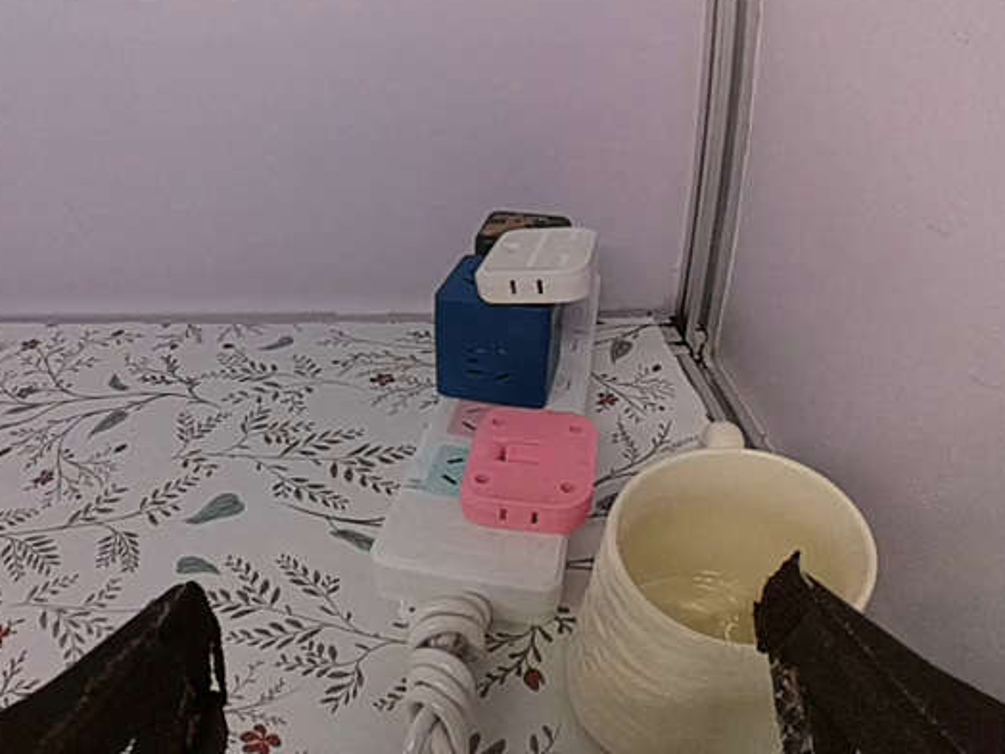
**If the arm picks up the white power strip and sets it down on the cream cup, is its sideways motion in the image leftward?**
no

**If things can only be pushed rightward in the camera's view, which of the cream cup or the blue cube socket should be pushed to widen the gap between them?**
the cream cup

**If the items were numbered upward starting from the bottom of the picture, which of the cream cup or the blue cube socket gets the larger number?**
the blue cube socket

